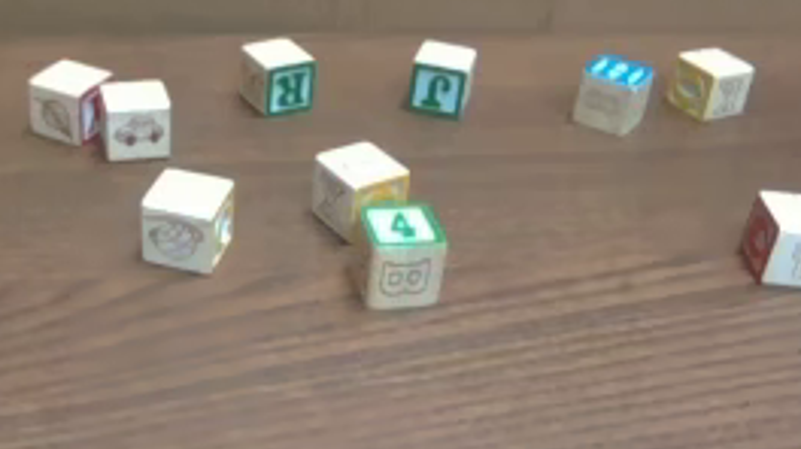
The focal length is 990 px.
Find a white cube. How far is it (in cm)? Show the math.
Position in the image: (192, 198)
Endpoints: (188, 171), (188, 268)
Apparent span = 268 - 171 = 97 px
Real span ≈ 4.0 cm
Depth = focal length * real span / apparent span = 990 * 4.0 / 97 = 40.8 cm
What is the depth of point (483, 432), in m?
0.337
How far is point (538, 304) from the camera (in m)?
0.400
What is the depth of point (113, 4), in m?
0.619
